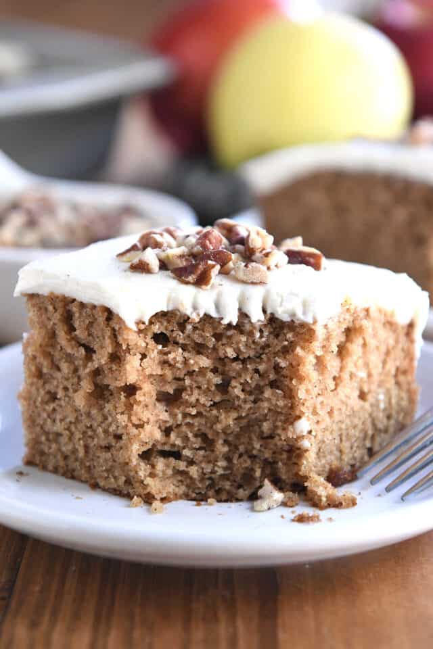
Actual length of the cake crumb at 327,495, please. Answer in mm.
11mm
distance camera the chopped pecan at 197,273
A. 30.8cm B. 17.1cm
A
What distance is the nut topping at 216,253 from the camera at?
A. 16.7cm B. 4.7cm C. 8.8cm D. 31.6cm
D
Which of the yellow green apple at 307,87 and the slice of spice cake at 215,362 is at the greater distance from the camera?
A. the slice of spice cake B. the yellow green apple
B
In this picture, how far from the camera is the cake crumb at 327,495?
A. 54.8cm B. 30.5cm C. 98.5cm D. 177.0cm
B
